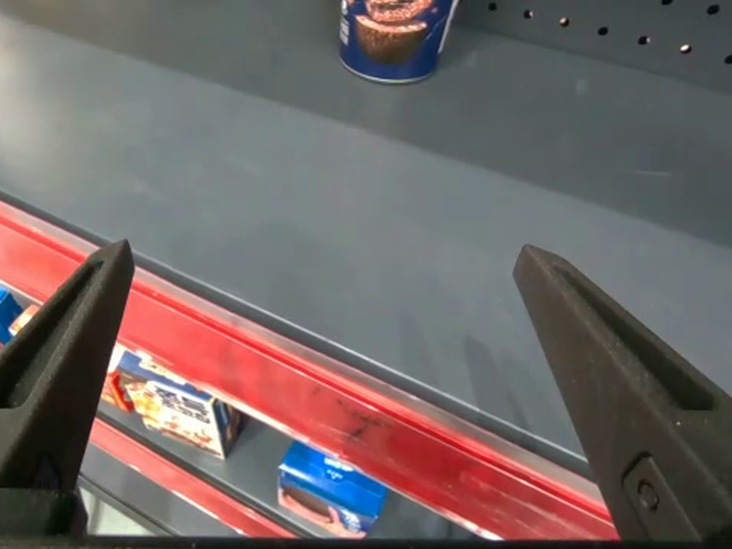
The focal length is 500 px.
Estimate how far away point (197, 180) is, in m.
0.279
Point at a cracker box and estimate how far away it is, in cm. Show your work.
Location: (330, 494)
Opposite edges: (281, 466), (376, 518)
Size in pixels = √((376 − 281)² + (518 − 466)²) = 108 px
True size ≈ 9.4 cm
Depth = focal length × true size ÷ size in pixels = 500 × 9.4 ÷ 108 = 43.5 cm
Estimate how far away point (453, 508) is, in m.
0.210
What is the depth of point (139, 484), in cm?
82.7
